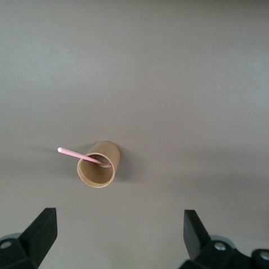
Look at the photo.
(1) In this wrist-cam shot, is the thin pink chopstick located at (77, 155) on the left or the right side of the fingers?
Solution: Left
(2) If the gripper moves 0.6 m in the direction it points, is it still short of the thin pink chopstick located at (77, 155), or not? Reply YES or NO.
Solution: NO
